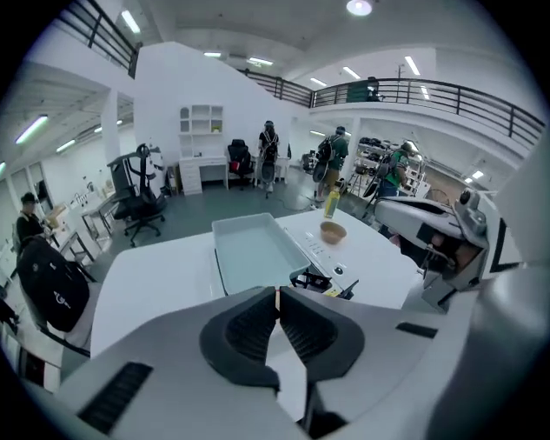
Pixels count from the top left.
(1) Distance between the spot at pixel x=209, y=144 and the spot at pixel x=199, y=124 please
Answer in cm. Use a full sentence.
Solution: A string stretched from the spot at pixel x=209, y=144 to the spot at pixel x=199, y=124 would measure 49.7 cm.
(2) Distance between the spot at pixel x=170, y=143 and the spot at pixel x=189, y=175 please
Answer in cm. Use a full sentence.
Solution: A string stretched from the spot at pixel x=170, y=143 to the spot at pixel x=189, y=175 would measure 88.1 cm.
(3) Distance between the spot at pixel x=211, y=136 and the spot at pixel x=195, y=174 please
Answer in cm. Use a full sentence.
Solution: A string stretched from the spot at pixel x=211, y=136 to the spot at pixel x=195, y=174 would measure 94.5 cm.
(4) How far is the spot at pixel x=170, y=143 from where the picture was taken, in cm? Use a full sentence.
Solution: The depth of the spot at pixel x=170, y=143 is 210.0 cm.
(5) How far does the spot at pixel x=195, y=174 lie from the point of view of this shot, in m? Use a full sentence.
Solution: From the lens, the spot at pixel x=195, y=174 is about 2.396 m away.
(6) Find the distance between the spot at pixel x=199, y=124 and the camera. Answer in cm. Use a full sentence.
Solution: Along the camera's viewing axis, the spot at pixel x=199, y=124 is 219.9 cm out.
